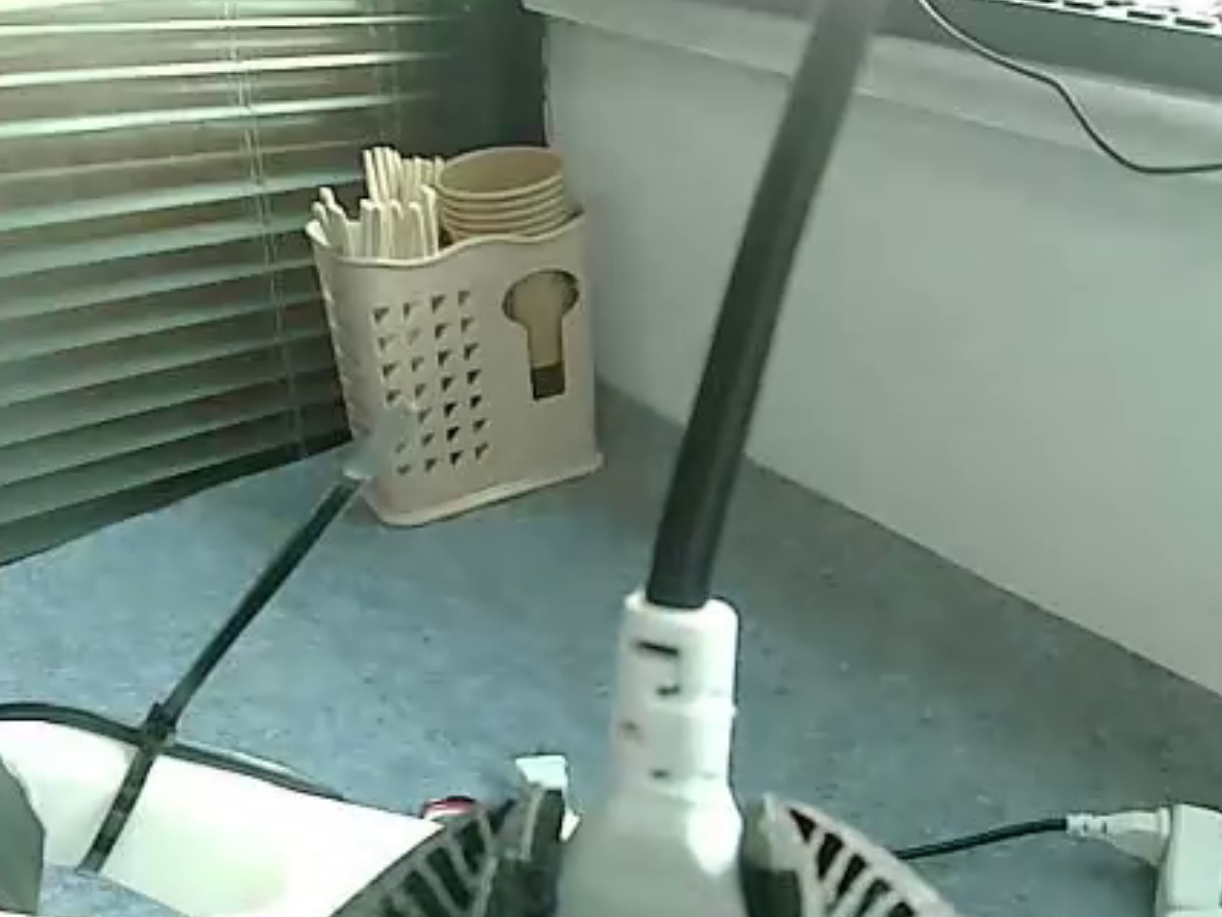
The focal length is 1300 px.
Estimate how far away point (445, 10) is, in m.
0.765
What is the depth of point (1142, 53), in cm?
51.8
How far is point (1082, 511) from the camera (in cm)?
63.0
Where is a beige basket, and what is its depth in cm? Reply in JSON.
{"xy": [474, 335], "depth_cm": 71.5}
